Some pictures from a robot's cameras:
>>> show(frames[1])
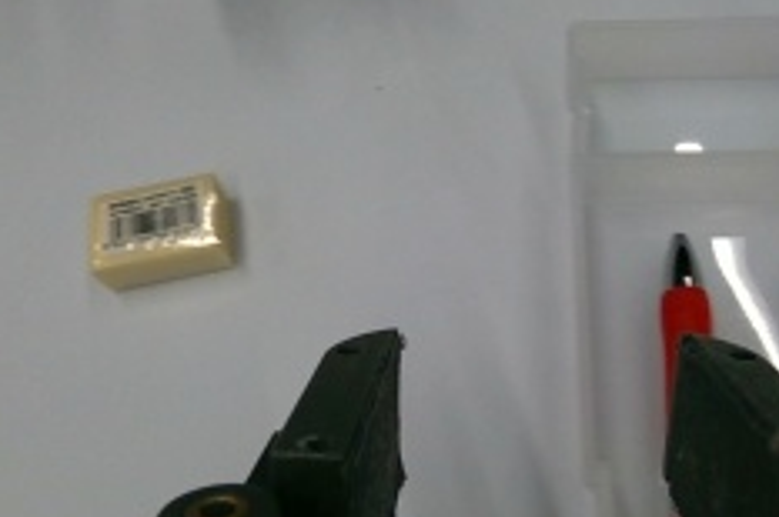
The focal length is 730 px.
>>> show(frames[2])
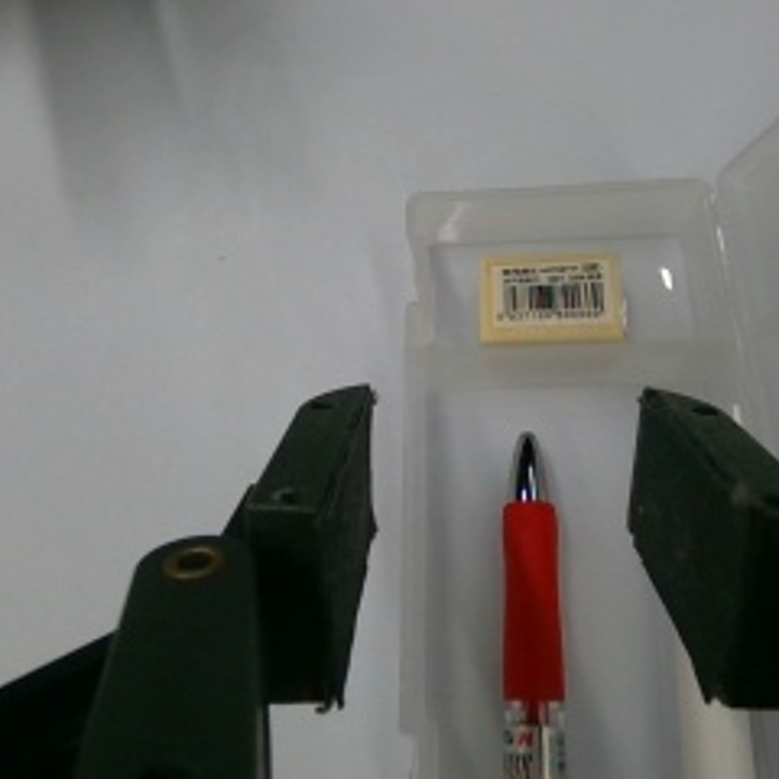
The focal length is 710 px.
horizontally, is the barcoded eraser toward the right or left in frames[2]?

right

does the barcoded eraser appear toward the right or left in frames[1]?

left

